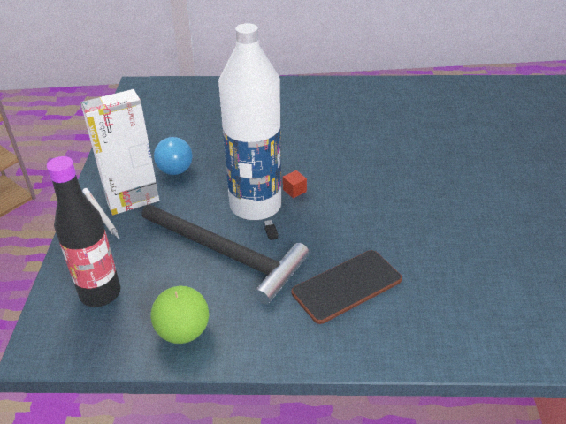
1. Out of the cube near <294, 184> and the bottle near <82, 238>, which is closer in?
The bottle is nearer the lens.
2. Estimate how far from the lens the pen near <103, 215> is. Report lengths in inches.
39.0 inches.
3. How far away from the viewer does the USB stick near <271, 230> sit? Report lengths in inches.
Maybe 37.9 inches.
4. Is the camera closer to the surface at <505, 402> than to the surface at <87, 104>?
no
5. What's the z-distance of the surface at <496, 287> from the camera? Report lengths in inches.
34.6 inches.
6. I want to know how far the surface at <238, 155> is from the camera. Report lengths in inches.
Its depth is about 35.9 inches.
